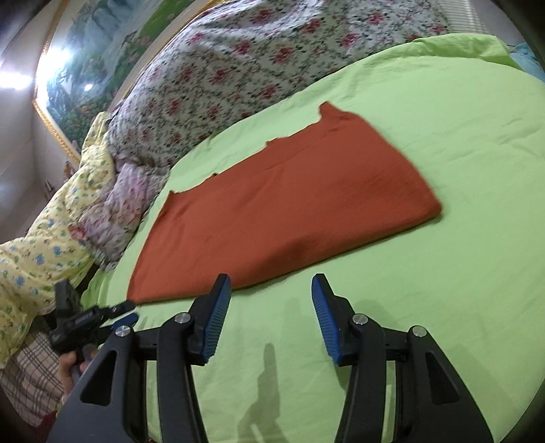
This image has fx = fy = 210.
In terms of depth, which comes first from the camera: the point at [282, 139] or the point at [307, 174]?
The point at [307, 174] is nearer the lens.

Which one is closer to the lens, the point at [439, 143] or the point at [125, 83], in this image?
The point at [439, 143], it seems.

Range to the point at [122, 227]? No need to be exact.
571 millimeters or so.

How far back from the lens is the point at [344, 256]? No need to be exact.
Estimated at 160 millimeters.

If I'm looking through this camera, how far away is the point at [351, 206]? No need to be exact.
173 millimeters.

